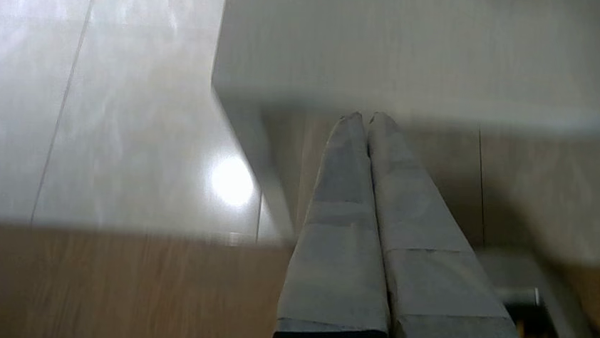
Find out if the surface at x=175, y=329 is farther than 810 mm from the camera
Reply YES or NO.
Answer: YES
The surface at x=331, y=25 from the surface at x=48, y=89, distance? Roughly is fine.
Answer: Straight line: 99 cm.
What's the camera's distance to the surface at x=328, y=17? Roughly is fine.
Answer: The surface at x=328, y=17 sits about 39 cm away.
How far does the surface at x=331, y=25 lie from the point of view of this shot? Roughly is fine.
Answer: The camera is 39 cm from the surface at x=331, y=25.
